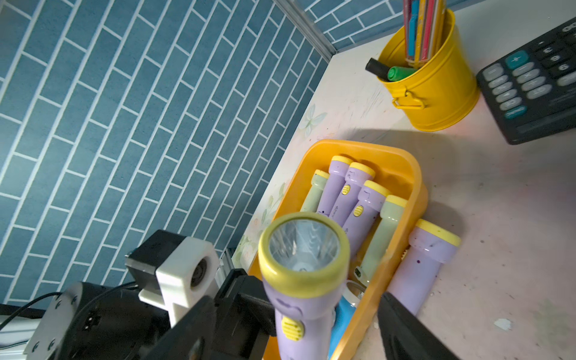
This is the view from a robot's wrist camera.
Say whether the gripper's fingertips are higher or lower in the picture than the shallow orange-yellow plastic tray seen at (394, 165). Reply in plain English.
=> In the picture, the gripper's fingertips appear lower than the shallow orange-yellow plastic tray seen at (394, 165).
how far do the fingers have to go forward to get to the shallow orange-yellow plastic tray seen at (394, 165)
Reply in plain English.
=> To be level with the shallow orange-yellow plastic tray seen at (394, 165), the gripper must still advance 221 mm.
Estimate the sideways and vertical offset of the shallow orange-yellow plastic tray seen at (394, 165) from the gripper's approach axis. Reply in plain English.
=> Aligning the claw with the shallow orange-yellow plastic tray seen at (394, 165) in the gripper frame takes 153 mm to the right and 21 mm down.
